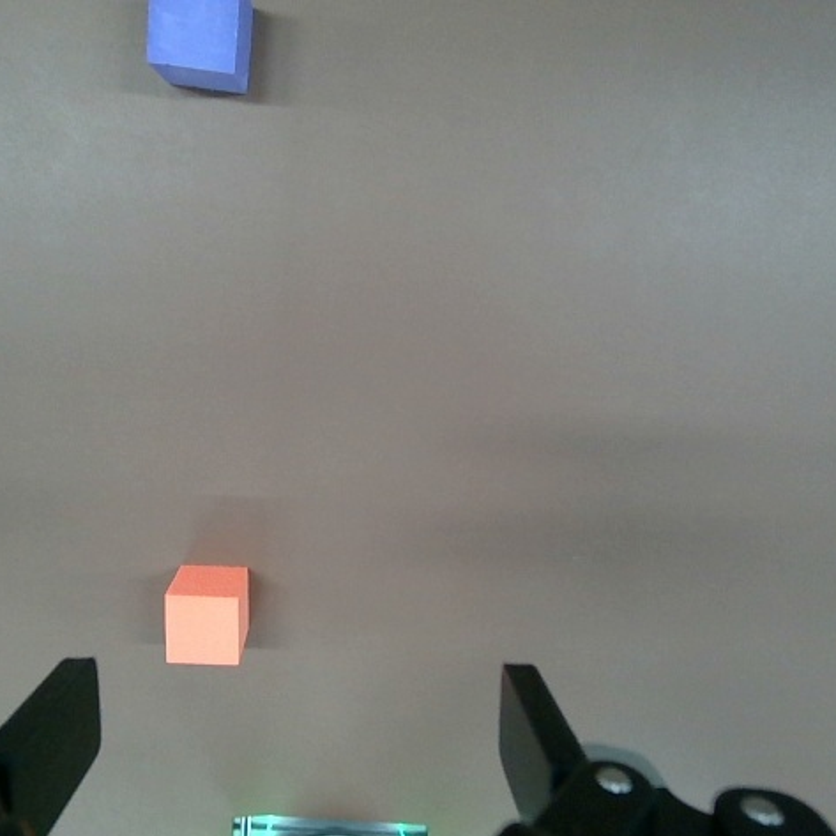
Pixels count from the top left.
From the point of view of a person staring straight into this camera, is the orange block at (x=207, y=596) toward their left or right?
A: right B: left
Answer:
A: right
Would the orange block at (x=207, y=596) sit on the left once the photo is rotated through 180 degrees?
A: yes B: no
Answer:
B: no
